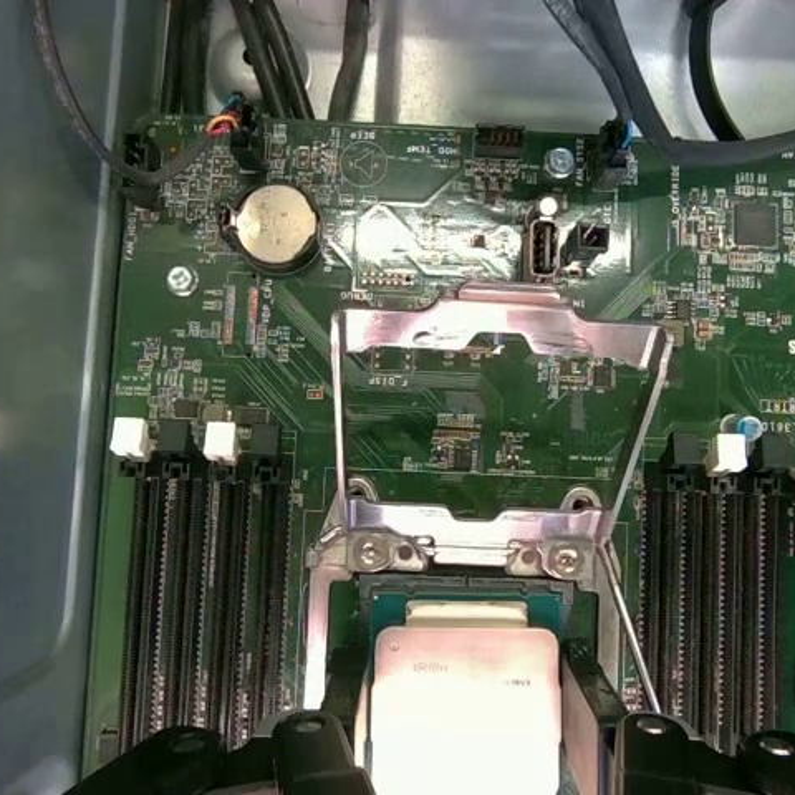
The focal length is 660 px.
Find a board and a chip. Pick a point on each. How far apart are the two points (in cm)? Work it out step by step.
Board: pixel (491, 426), depth ≈ 16.4 cm
Chip: pixel (752, 219), depth ≈ 16.9 cm
Gap in the image plane ≈ 8.7 cm
Depth gap = 16.9 − 16.4 = 0.5 cm
Straight-line distance = √(gap in the image plane² + depth gap²) = √(8.7² + 0.5²) = 8.7 cm
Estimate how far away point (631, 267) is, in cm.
16.8
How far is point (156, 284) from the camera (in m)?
0.165
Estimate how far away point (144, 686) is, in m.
0.155
